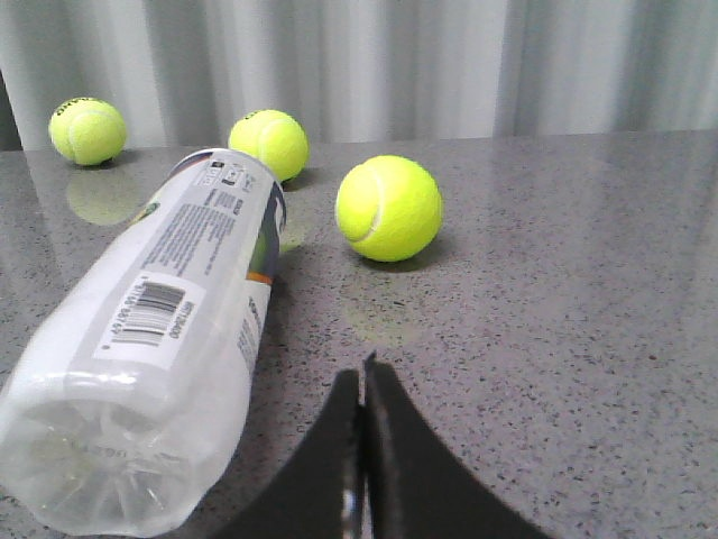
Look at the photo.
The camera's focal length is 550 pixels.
Q: Which is more close to camera, the can at <169, 338> or the ball at <389, 207>?
A: can
Q: the camera and the surface at <654, 300> more than 60 cm apart?
A: No
Q: How far from the camera would you say the surface at <75, 508> is (cm)?
A: 16.5
Q: depth check: the surface at <195, 24> vs the surface at <544, 290>, which is farther
A: surface at <195, 24>
